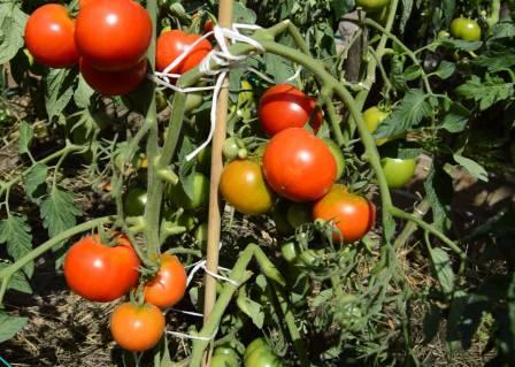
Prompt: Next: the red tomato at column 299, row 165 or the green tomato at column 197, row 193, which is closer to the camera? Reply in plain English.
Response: It's the red tomato.

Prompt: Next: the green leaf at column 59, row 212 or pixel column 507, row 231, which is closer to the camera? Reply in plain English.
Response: It's pixel column 507, row 231.

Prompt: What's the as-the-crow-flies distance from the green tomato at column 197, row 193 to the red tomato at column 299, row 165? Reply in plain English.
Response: Somewhere around 17.6 cm.

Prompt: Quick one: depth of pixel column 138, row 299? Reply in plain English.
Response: Somewhere near 88.1 cm.

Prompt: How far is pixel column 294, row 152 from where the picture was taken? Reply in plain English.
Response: 80.5 cm from the camera.

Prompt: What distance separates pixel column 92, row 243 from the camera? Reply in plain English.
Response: I'd estimate 84.0 cm.

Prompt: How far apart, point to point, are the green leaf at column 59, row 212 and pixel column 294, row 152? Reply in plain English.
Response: About 30.4 cm, straight-line.

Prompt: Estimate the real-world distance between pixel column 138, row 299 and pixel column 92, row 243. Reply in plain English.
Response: I get 7.6 cm.

